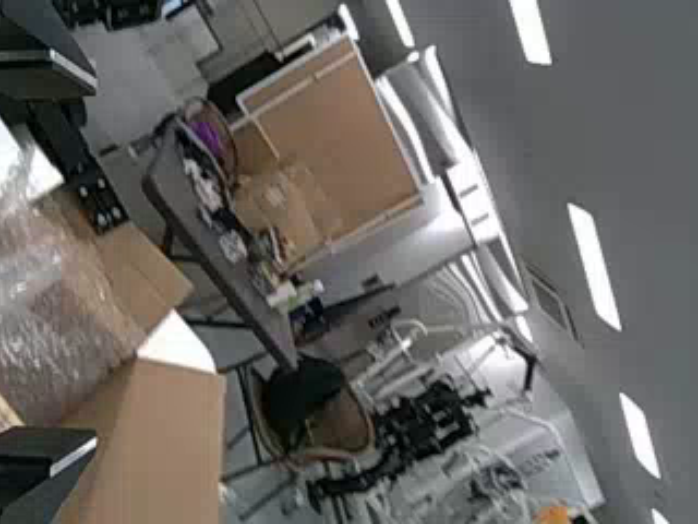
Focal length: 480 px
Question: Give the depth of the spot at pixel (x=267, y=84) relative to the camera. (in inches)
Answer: Around 127.6 in.

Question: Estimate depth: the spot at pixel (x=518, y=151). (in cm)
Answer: Around 426.3 cm.

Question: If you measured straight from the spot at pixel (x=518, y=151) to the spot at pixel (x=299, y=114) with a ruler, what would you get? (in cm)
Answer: Around 203.9 cm.

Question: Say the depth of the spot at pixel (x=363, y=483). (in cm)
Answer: Around 313.5 cm.

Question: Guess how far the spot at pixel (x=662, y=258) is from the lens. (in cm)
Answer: Around 312.5 cm.

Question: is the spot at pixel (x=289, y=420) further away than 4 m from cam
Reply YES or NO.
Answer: NO.

